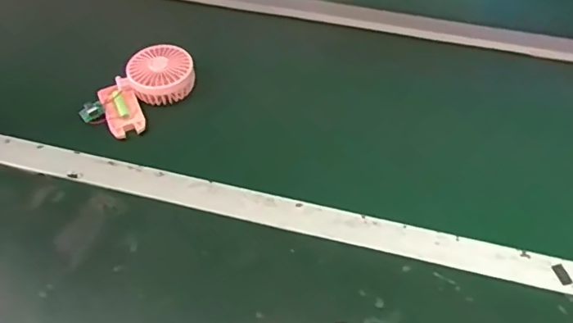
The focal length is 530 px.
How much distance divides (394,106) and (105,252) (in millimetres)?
536

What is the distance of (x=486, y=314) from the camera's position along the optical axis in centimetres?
50.9

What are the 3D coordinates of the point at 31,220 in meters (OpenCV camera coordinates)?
(-0.279, 0.064, 0.578)

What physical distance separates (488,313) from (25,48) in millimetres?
878

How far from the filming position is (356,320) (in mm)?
510

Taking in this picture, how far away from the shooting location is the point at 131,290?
1.747 feet

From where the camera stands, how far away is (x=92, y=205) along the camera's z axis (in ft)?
1.914

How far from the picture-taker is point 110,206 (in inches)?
22.93

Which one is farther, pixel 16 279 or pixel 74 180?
pixel 74 180

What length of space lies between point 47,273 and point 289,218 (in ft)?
0.836

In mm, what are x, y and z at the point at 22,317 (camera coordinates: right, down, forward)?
(-257, 152, 514)

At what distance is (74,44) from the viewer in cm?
98.1

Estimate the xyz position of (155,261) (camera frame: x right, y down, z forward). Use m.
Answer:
(-0.137, 0.104, 0.550)

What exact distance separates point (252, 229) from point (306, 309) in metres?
0.105

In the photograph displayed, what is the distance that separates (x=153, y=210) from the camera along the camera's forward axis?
1.909 feet

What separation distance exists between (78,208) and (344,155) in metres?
0.472

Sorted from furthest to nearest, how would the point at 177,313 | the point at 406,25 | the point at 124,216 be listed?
the point at 406,25 > the point at 124,216 > the point at 177,313

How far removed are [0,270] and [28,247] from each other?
0.109ft

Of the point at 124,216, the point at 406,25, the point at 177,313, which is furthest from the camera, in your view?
the point at 406,25

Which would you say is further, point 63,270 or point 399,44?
point 399,44

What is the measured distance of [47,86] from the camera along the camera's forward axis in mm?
1030

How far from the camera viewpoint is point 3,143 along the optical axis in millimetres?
642

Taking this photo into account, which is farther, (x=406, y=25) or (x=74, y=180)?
(x=406, y=25)
